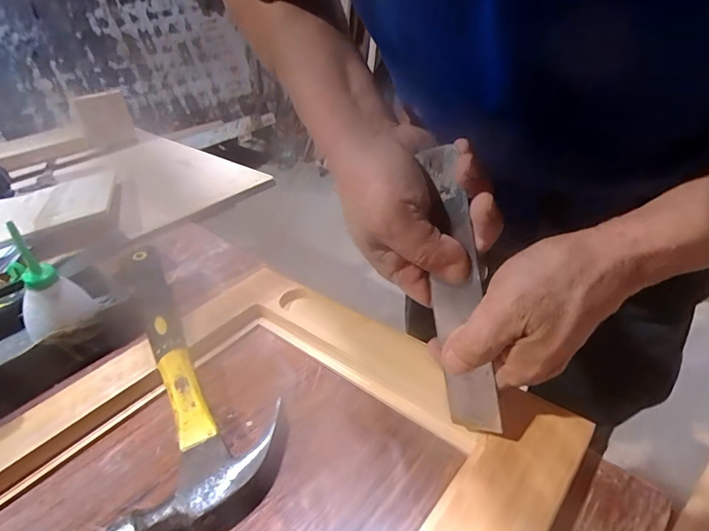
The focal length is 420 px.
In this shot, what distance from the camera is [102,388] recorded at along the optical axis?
0.349 metres

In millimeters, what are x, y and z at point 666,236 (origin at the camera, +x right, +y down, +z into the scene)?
(164, -15, 221)

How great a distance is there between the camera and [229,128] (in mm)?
2644

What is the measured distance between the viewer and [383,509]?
0.884 feet

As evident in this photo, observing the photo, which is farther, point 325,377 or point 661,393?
point 661,393

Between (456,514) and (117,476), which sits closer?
(456,514)

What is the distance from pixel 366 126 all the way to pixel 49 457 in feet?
1.100

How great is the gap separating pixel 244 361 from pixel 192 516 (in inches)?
6.01

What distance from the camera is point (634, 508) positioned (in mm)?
252

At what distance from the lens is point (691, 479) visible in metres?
1.036

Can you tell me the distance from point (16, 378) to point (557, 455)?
427 millimetres

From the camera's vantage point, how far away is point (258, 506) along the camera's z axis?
0.910ft

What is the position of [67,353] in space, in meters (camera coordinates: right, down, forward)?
(-0.265, 0.081, 0.388)

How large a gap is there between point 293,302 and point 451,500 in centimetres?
24.8

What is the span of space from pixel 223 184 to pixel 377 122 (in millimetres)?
693

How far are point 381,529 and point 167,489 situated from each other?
0.504ft

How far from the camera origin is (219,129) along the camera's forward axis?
8.402 ft

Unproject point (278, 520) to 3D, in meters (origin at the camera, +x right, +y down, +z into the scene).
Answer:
(-0.049, 0.164, 0.270)

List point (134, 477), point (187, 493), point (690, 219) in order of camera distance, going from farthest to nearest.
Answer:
1. point (134, 477)
2. point (187, 493)
3. point (690, 219)

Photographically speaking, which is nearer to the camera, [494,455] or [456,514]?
[456,514]

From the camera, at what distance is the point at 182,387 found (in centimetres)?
33.4

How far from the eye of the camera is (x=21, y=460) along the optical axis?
0.302 m

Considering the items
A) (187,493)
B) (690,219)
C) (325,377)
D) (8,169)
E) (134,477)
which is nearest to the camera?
(690,219)
